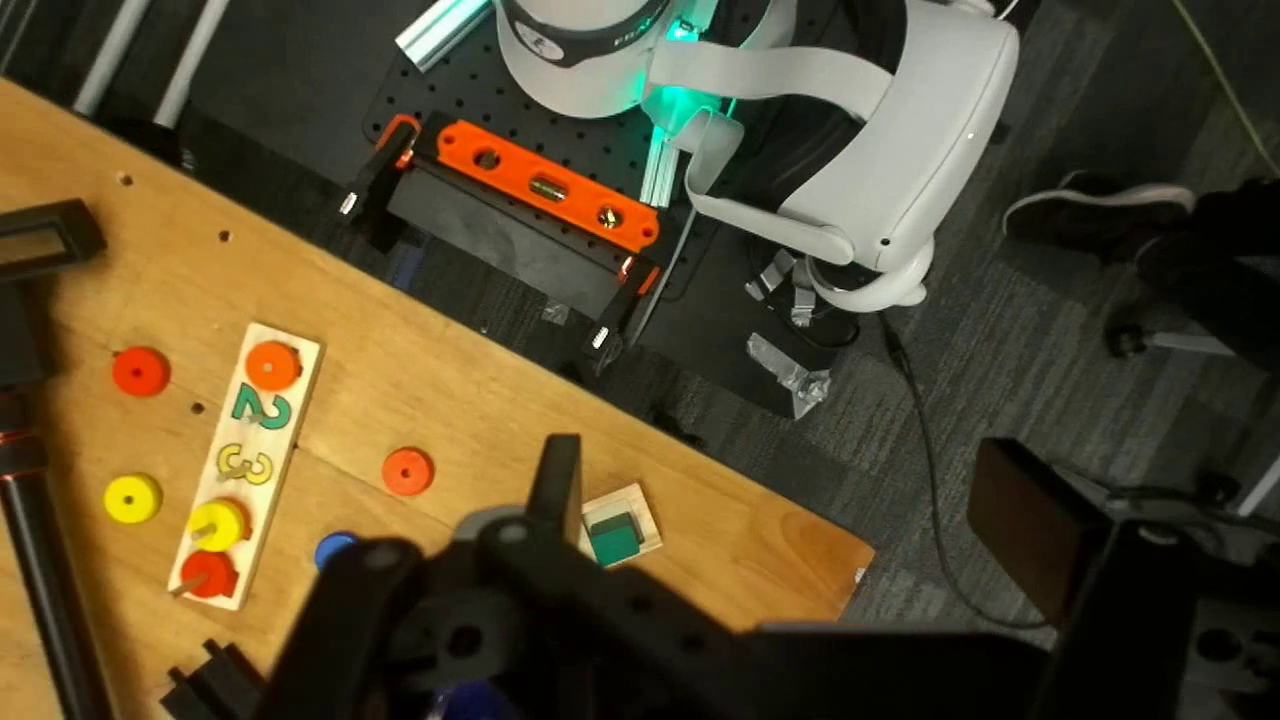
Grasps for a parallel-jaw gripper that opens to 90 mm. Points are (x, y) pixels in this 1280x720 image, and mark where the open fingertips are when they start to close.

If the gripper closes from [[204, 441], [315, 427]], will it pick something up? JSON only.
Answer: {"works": true}

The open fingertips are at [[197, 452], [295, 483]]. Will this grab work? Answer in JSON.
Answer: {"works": true}

